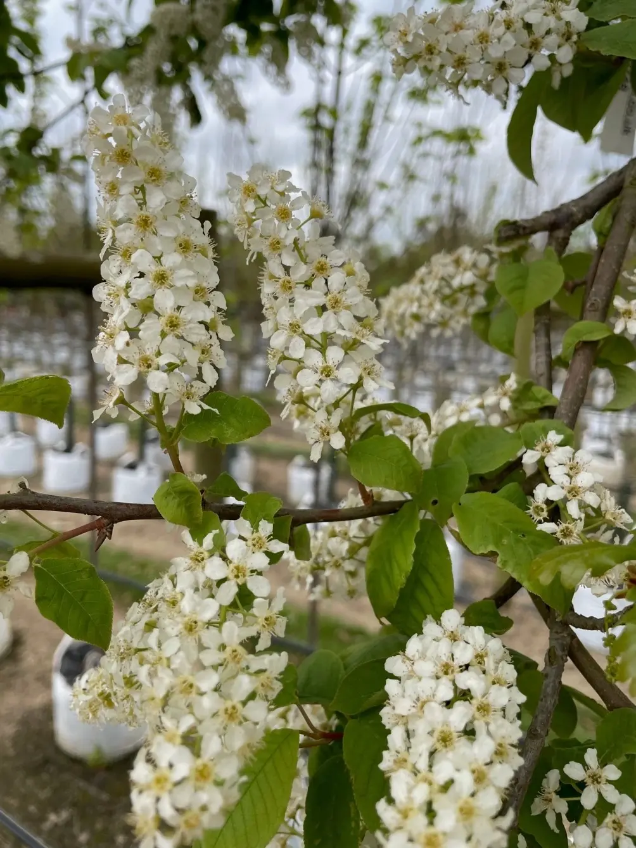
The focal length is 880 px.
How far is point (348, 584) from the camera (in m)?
0.414
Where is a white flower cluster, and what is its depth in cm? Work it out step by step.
Location: (152, 265)
Endpoints: (120, 94), (185, 410)
Size in the image = √((185 - 120)² + (410 - 94)²) = 323 px
Actual size ≈ 10.7 cm
Distance = focal length · actual size / size in the image = 880 · 10.7 / 323 = 29.2 cm
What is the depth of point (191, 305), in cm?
29.1
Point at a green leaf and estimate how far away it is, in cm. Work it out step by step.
Location: (508, 542)
Endpoints: (464, 495), (569, 607)
Size in the image = √((569 - 464)² + (607 - 495)²) = 154 px
Actual size ≈ 5.3 cm
Distance = focal length · actual size / size in the image = 880 · 5.3 / 154 = 30.3 cm
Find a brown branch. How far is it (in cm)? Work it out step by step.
Location: (541, 710)
Endpoints: (512, 825), (563, 623)
Size in the image = √((563 - 512)² + (825 - 623)²) = 208 px
Actual size ≈ 6.9 cm
Distance = focal length · actual size / size in the image = 880 · 6.9 / 208 = 29.2 cm
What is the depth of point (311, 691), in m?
0.351
